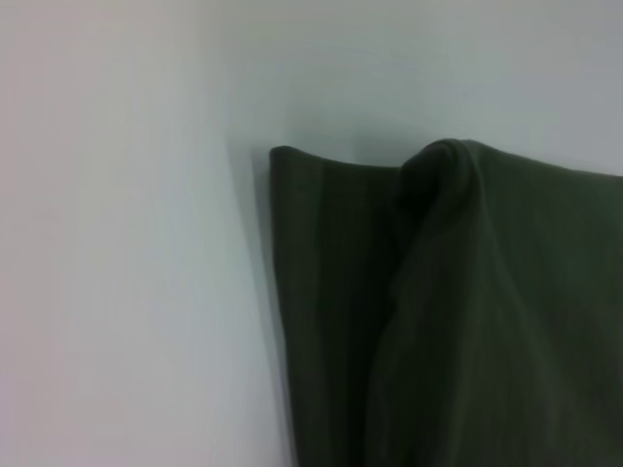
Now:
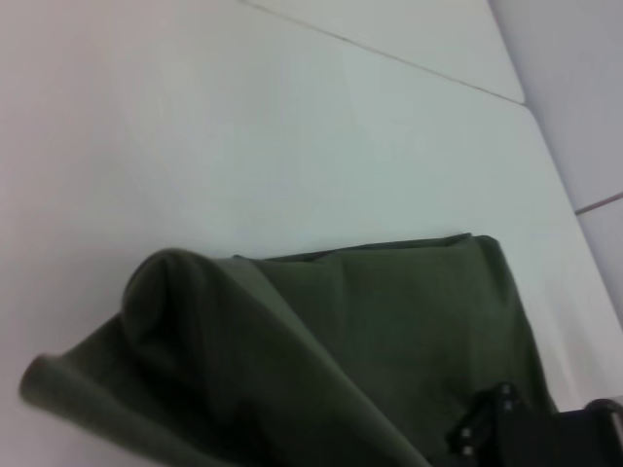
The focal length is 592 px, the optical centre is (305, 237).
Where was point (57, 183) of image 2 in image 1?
[447, 60]
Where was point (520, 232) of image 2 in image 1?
out of view
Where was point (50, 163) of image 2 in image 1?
[441, 39]
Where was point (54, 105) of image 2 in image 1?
out of view
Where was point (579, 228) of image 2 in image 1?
out of view
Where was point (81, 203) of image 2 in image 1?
[465, 85]
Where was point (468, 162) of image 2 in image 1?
out of view
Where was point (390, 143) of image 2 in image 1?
out of view
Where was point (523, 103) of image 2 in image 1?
out of view
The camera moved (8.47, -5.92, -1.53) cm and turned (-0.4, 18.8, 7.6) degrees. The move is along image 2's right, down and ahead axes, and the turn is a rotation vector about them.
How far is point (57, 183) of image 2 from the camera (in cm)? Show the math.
Same point in image 1: (447, 60)
Lens distortion: small
Without the rotation = (447, 60) rotated by (0.4, -18.8, -7.6) degrees = (226, 54)
Parallax in x = 226 - 57 = 169 px
Pixels from centre = 226 - 305 = -79 px
Depth = (focal length * move right - pixels from centre * move ahead) / parallax = (592 * 8.47 - (-79) * (-1.53)) / 169 = (5014.24 - 120.87) / 169 = 4893.37 / 169 = 29.0 cm
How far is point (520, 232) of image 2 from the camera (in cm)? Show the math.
Same point in image 1: out of view, so can't triangulate
Depth: about 70.0 cm
